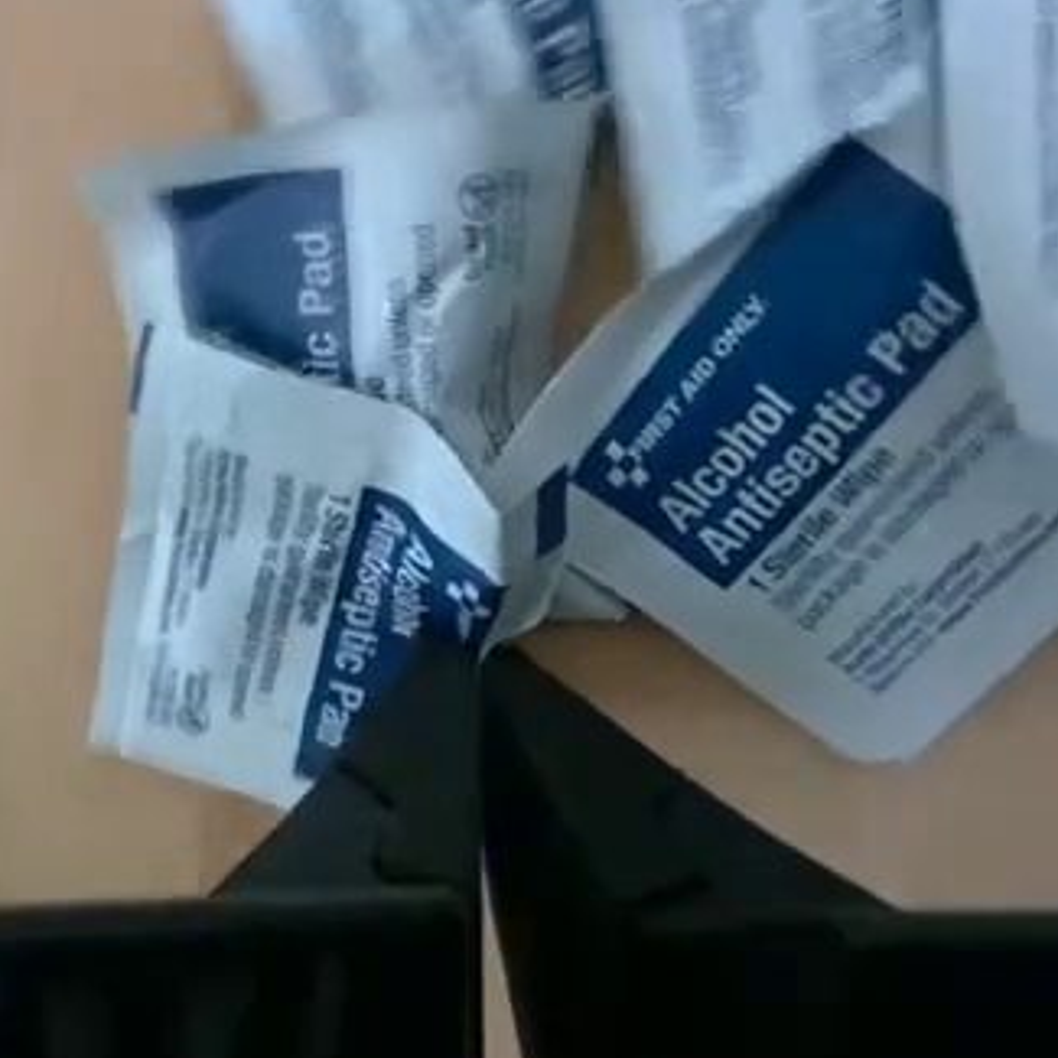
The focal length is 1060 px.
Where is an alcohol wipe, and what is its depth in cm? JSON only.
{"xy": [825, 512], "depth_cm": 8.9}
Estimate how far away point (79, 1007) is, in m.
0.036
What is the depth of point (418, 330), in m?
0.088
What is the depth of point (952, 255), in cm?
8.1
